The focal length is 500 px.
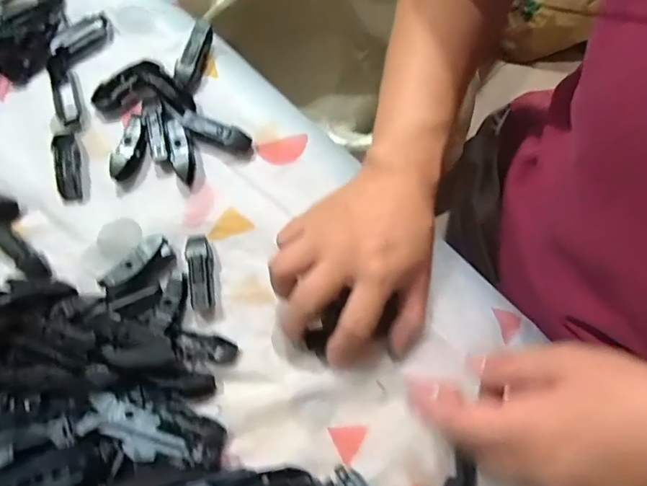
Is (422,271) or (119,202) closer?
(422,271)

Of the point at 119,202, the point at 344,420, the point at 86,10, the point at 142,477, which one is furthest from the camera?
the point at 86,10

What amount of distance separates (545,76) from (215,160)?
874 mm

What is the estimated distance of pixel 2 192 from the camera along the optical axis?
368 millimetres

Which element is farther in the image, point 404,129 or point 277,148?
point 277,148

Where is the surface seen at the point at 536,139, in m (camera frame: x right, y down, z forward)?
(0.171, -0.083, 0.399)

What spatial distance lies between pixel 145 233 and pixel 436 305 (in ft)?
0.703

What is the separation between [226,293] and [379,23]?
473mm

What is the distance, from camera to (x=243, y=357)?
34.3cm

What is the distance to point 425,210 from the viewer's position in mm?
315

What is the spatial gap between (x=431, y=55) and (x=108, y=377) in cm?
29.4

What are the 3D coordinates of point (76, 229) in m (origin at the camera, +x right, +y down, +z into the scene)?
(-0.182, -0.010, 0.366)

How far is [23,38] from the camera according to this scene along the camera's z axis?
39.3 centimetres

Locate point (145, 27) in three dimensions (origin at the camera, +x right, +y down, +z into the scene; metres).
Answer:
(-0.146, -0.176, 0.407)

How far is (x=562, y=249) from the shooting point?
328 mm

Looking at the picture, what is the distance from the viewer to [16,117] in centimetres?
38.7

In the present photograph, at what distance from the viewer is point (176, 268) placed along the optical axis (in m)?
0.355

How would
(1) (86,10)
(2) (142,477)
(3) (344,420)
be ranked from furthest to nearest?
(1) (86,10), (3) (344,420), (2) (142,477)

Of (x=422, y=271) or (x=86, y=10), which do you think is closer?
(x=422, y=271)

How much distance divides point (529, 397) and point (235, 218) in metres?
0.225

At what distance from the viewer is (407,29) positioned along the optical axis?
1.083ft

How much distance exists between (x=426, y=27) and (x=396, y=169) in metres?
0.093

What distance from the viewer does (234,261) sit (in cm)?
35.8
